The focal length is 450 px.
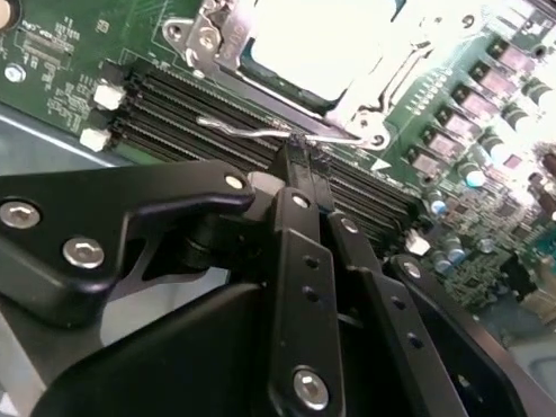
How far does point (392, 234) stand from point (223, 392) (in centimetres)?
16.3

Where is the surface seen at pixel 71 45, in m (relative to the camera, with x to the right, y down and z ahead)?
(-0.081, -0.064, 0.170)

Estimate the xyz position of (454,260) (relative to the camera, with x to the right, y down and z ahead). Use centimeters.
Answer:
(9.0, 2.7, 23.1)

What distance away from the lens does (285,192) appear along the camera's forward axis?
0.394ft

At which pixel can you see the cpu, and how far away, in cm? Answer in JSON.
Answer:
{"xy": [323, 17], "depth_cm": 15.7}

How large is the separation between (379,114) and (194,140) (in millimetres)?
78

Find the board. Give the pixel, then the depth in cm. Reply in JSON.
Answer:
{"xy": [63, 45], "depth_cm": 17.0}

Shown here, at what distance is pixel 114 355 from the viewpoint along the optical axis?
6.2cm

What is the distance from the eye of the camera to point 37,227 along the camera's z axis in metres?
0.07

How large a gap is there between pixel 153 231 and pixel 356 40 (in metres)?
0.11

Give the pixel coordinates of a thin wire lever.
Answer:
(350, 142)

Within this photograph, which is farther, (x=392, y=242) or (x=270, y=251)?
(x=392, y=242)

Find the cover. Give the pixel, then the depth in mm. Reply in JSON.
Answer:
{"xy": [417, 17], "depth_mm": 159}

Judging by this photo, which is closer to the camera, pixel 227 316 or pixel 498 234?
pixel 227 316

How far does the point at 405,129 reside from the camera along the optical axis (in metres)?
0.19

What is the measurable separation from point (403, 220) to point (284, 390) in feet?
0.53

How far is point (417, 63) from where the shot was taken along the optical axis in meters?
0.17

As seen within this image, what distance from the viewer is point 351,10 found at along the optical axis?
15.6 cm

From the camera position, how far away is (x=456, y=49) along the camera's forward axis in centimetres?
17.0

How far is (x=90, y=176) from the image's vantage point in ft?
0.29

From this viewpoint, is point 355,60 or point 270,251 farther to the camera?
point 355,60
